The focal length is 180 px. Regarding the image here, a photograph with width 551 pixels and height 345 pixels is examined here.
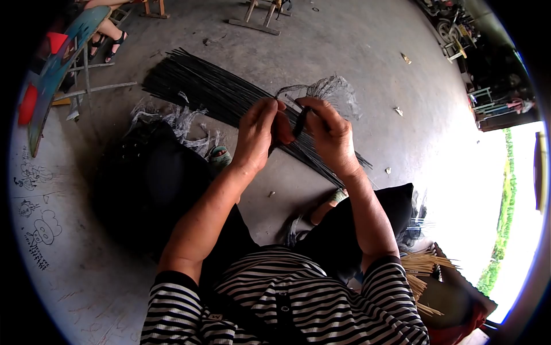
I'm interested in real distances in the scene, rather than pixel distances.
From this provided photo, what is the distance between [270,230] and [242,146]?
0.547 m

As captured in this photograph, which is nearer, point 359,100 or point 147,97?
point 147,97

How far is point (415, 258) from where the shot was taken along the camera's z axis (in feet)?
1.819

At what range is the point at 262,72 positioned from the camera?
0.731m

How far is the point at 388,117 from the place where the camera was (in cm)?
86.8

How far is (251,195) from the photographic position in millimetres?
706

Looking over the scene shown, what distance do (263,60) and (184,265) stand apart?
86.8cm

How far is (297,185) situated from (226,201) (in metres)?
0.516

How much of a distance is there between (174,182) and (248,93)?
0.582 metres

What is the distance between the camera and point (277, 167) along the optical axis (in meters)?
0.730

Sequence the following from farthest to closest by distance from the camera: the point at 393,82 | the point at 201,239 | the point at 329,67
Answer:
the point at 393,82 → the point at 329,67 → the point at 201,239

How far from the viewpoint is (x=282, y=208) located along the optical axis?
733 mm

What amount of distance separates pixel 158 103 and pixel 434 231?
207.9 cm

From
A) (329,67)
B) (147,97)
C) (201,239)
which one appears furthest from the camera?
(329,67)

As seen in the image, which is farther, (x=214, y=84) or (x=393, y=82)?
(x=393, y=82)

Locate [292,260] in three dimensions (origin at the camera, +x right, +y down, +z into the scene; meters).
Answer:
(0.034, 0.191, 0.346)

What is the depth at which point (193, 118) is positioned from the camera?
0.656 metres

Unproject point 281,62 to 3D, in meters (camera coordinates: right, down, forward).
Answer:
(0.020, -0.544, 0.758)

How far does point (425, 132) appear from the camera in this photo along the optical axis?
3.215ft

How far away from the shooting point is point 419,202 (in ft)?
2.944

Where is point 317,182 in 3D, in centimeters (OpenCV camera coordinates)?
(17.9, 4.7, 78.2)

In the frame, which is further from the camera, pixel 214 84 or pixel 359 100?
pixel 359 100

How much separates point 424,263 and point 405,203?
0.526m
